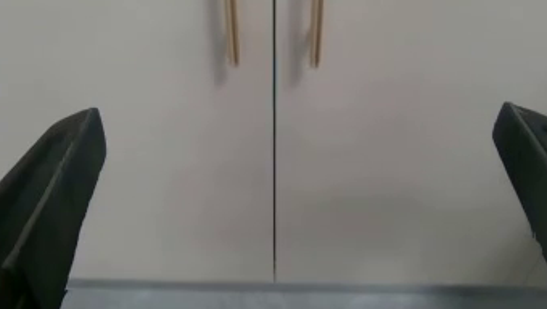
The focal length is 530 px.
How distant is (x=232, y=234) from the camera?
0.781 meters

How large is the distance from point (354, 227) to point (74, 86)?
43.3 centimetres

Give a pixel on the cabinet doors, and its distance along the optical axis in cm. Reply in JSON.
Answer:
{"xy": [427, 94], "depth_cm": 60.1}

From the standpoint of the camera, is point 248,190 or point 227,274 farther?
point 227,274

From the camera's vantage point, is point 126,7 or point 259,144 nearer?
point 126,7

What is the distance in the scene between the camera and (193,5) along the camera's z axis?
1.710 ft

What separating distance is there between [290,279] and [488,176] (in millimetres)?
357

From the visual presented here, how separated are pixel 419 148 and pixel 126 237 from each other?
44.1 centimetres

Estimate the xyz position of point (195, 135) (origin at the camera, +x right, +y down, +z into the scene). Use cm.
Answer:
(-9.7, -2.2, 64.2)

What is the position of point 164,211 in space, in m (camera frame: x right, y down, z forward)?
(-0.156, 0.081, 0.742)

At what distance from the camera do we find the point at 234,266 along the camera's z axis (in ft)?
2.760

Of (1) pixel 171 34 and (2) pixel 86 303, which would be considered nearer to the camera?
(1) pixel 171 34

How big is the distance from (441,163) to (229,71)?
30.2 cm

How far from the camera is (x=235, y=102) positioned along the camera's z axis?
60.7 centimetres

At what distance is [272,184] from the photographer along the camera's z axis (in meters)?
0.705

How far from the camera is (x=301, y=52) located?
0.560 m

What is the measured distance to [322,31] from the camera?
0.542 metres

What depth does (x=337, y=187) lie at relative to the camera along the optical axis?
0.711 meters
